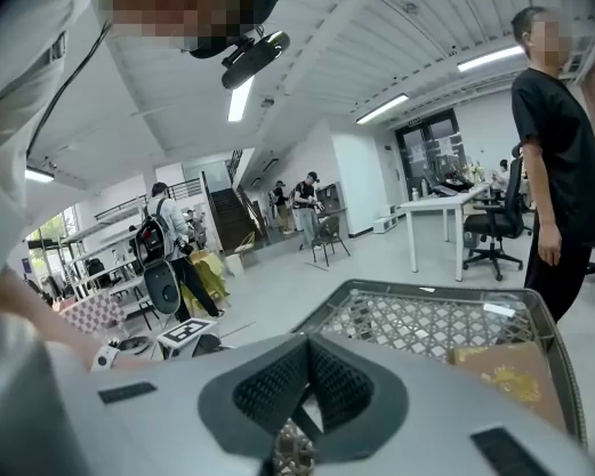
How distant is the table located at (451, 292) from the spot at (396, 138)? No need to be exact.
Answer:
5.9m
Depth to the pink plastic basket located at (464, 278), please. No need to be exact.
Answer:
I can't tell, because I don't see any pink plastic basket.
